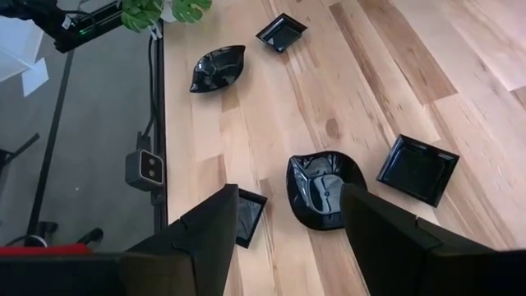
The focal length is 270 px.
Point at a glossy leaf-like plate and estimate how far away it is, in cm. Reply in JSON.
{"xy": [218, 69], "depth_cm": 42.6}
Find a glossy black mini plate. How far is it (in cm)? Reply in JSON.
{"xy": [282, 32], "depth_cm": 43.3}
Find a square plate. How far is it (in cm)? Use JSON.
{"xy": [419, 164], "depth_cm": 28.6}
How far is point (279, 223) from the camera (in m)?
0.318
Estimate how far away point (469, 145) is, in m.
0.289
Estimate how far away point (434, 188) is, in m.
0.271
